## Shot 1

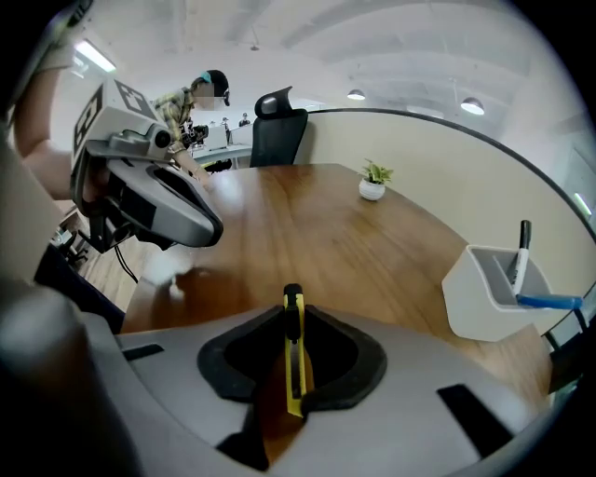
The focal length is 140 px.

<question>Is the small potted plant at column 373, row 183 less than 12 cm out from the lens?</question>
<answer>Nope.</answer>
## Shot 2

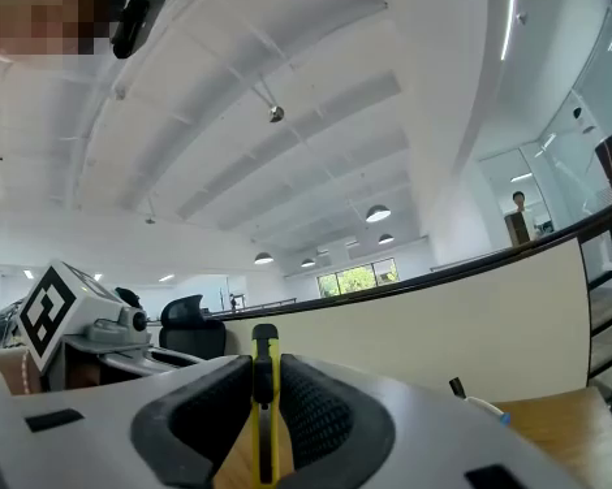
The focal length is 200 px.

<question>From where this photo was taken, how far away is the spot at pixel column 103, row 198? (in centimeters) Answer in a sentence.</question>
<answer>Its depth is about 259.9 cm.</answer>
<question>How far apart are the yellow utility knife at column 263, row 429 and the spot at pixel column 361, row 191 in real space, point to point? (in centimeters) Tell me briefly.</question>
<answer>About 557.3 cm apart.</answer>
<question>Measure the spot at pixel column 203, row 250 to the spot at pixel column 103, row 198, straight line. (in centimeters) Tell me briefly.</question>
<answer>roughly 292.3 cm</answer>
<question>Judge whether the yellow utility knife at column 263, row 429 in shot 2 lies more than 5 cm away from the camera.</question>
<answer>Yep.</answer>
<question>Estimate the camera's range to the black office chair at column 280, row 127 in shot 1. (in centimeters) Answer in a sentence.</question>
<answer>The camera is 72.8 cm from the black office chair at column 280, row 127 in shot 1.</answer>
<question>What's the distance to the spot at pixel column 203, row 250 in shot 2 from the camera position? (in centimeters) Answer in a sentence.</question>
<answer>It's about 508.7 cm away.</answer>
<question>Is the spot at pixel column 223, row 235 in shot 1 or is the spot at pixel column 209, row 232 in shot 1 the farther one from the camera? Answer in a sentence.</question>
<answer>The spot at pixel column 223, row 235 in shot 1 is more distant.</answer>
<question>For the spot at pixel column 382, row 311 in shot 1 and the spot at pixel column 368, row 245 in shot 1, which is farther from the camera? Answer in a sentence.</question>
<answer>The spot at pixel column 368, row 245 in shot 1 is more distant.</answer>
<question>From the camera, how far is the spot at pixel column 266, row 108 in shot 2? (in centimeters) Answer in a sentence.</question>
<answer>That's 262.2 cm.</answer>
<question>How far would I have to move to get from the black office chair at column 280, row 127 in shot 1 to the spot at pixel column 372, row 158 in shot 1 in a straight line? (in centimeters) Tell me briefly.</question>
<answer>Approximately 58.0 cm.</answer>
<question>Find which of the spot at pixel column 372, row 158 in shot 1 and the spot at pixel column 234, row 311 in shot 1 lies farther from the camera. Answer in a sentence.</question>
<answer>The spot at pixel column 372, row 158 in shot 1 is the more distant one.</answer>
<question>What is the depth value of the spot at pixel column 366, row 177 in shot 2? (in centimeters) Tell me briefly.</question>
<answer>Around 476.2 cm.</answer>
